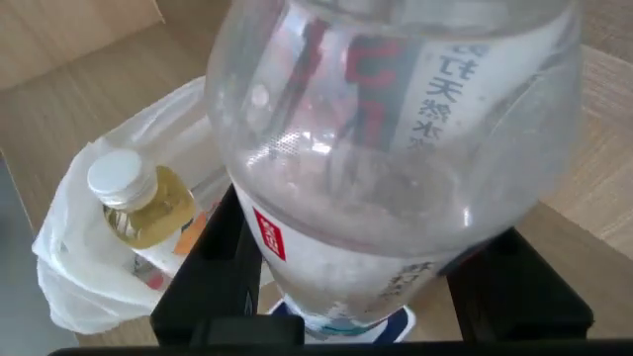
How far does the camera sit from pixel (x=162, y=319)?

Around 7.1 cm

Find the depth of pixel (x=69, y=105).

Around 55.1 cm

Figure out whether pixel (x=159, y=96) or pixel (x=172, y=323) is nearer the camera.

Pixel (x=172, y=323)

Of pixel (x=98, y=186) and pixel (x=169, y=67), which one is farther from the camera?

Pixel (x=169, y=67)

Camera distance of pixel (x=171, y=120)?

Around 39.6 cm

